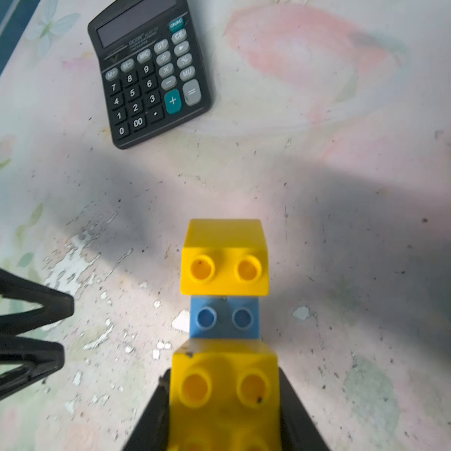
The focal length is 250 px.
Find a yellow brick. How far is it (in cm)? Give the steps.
Pixel: (225, 373)
Opposite edges: (170, 394), (279, 394)
Size in the image = 279 − 170 = 109 px
Actual size ≈ 3.1 cm
Distance from the camera = focal length × actual size / size in the image = 250 × 3.1 / 109 = 7.1 cm
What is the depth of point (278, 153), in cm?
23.3
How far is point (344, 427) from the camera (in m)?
0.17
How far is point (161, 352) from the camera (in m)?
0.23
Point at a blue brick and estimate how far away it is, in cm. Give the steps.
Pixel: (230, 309)
Opposite edges: (190, 317), (259, 317)
Size in the image = 259 − 190 = 69 px
Actual size ≈ 2.6 cm
Distance from the camera = focal length × actual size / size in the image = 250 × 2.6 / 69 = 9.4 cm
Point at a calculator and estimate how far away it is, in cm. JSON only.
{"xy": [142, 35], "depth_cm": 28.5}
